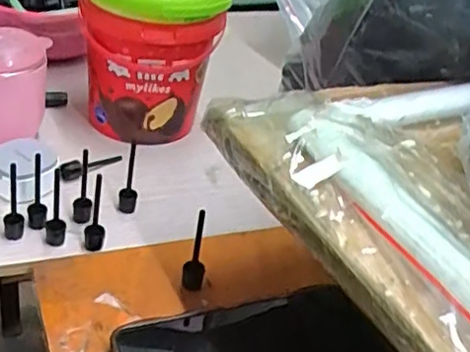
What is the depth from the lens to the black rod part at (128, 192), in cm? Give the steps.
Edges: (132, 142), (127, 213)
Real span across the line of sight: about 5.8 cm
Span in pixels = sqrt((132 - 127)^2 + (213 - 142)^2) = 71 px
Focal length: about 620 px
Distance = focal length * real span / span in pixels = 620 * 5.8 / 71 = 50.6 cm
